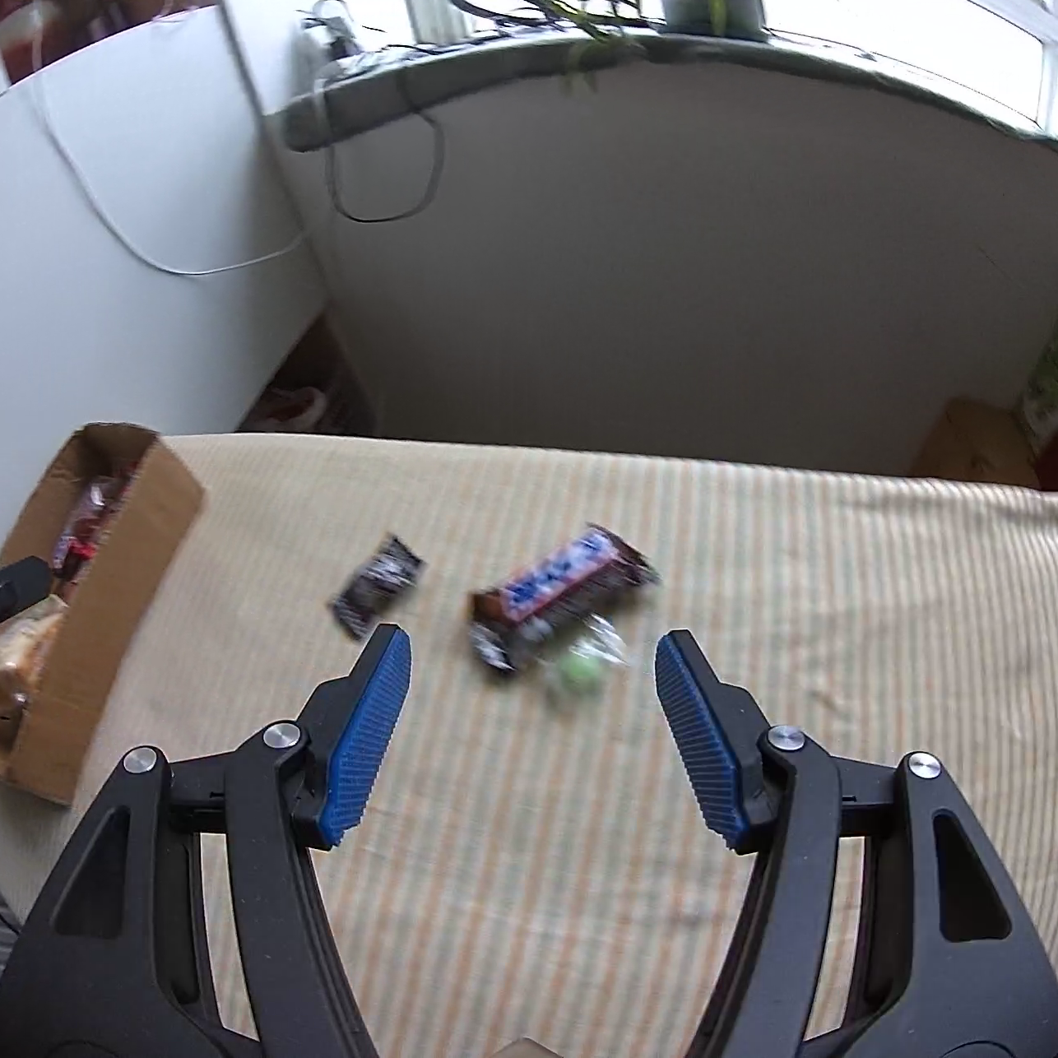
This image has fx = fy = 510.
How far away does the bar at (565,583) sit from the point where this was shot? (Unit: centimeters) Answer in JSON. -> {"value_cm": 20.5}
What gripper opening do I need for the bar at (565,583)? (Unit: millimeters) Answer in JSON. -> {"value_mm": 30}
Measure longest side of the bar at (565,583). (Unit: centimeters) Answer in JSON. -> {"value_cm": 7.9}
